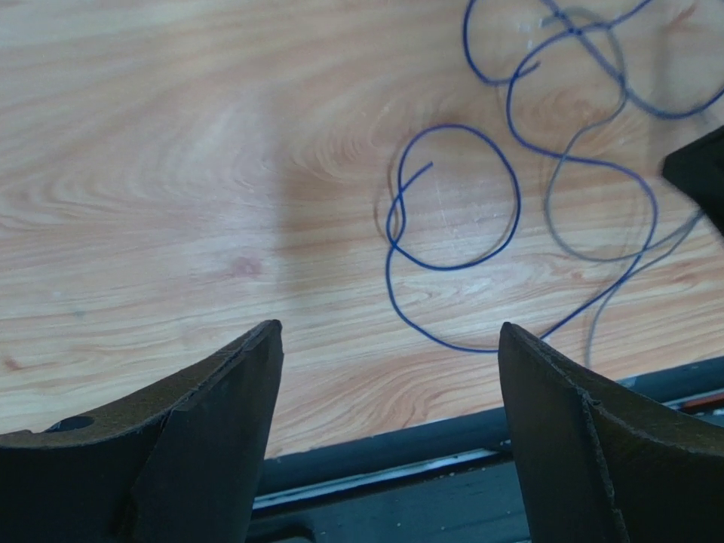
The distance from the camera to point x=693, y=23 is 24.7 cm.
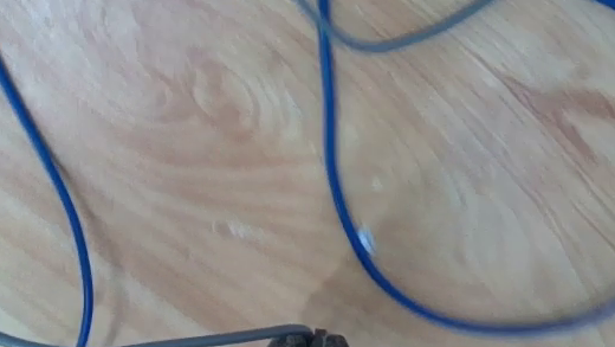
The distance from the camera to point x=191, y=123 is 14.5 cm.
